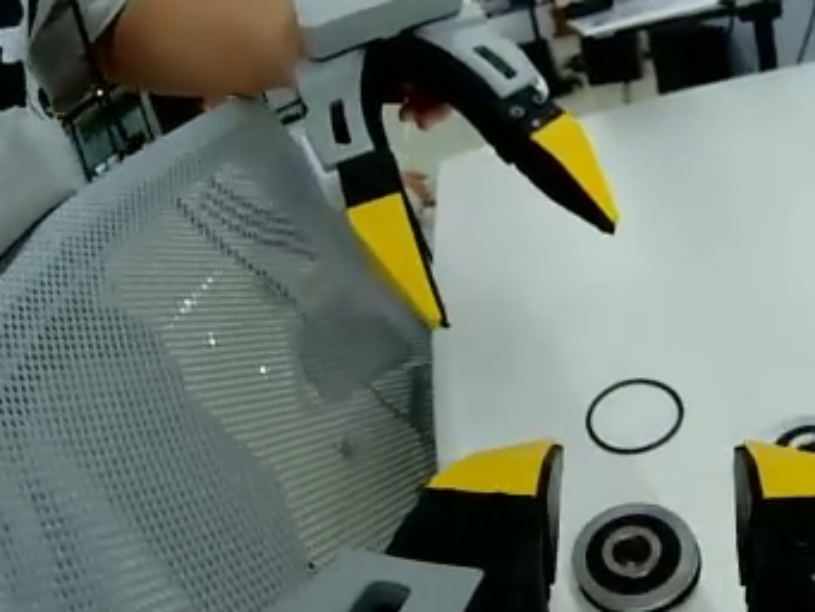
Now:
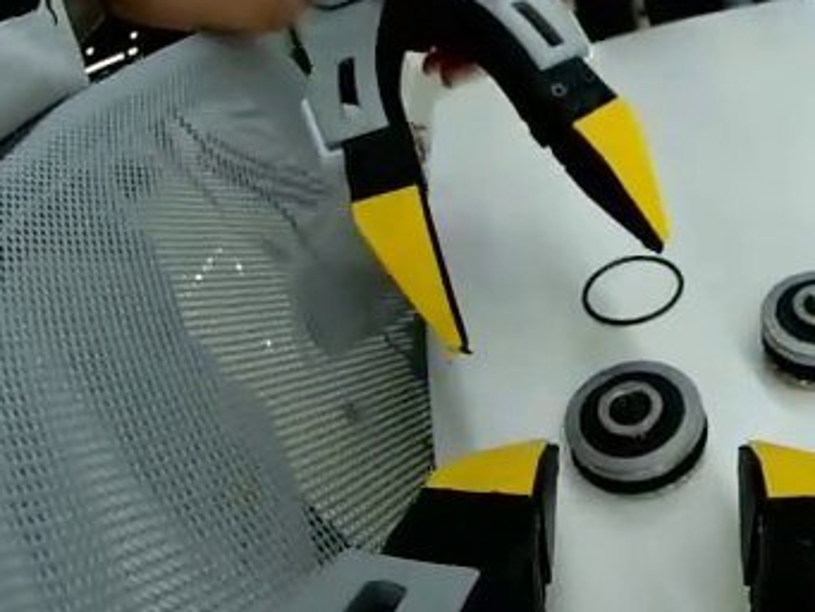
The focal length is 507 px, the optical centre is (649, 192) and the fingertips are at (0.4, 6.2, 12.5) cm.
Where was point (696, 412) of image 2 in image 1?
[691, 550]
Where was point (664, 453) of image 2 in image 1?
[664, 591]
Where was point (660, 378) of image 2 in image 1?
[659, 523]
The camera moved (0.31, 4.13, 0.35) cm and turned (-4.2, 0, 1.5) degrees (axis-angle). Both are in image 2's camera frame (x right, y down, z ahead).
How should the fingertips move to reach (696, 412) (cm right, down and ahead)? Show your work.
In image 1: (691, 550)
Lens distortion: too large to triangulate
Estimated depth ≈ 13.5 cm
Right of the camera ≈ 1.4 cm
Down from the camera ≈ 6.3 cm
Offset = (right, down, depth) - fingertips = (1.4, 6.3, 13.5) - (0.4, 6.2, 12.5) = (1.0, 0.1, 1.0) cm
If I closed now, would that point be between the fingertips? maybe
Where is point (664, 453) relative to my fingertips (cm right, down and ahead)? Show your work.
In image 1: (664, 591)
Lens distortion: too large to triangulate
Estimated depth ≈ 12.4 cm
Right of the camera ≈ 0.4 cm
Down from the camera ≈ 7.1 cm
Offset = (right, down, depth) - fingertips = (0.4, 7.1, 12.4) - (0.4, 6.2, 12.5) = (0.0, 0.9, -0.1) cm
If I closed now, would that point be between the fingertips? yes
